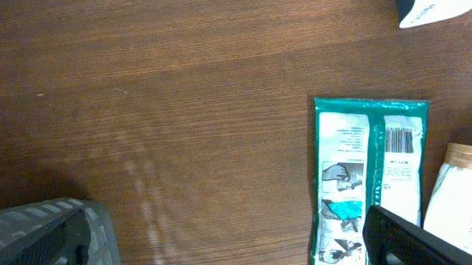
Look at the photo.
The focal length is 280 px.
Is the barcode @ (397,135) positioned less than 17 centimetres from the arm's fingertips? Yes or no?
No.

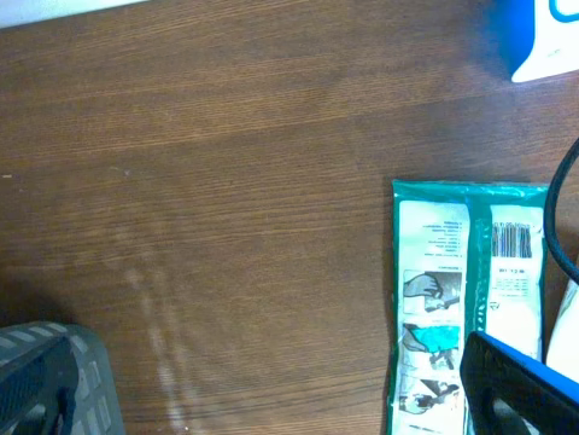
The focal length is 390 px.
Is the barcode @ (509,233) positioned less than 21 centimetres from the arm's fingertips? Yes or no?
No.

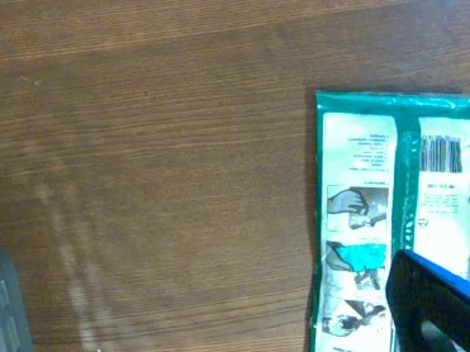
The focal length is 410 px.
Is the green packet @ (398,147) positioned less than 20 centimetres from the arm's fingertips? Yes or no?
No.

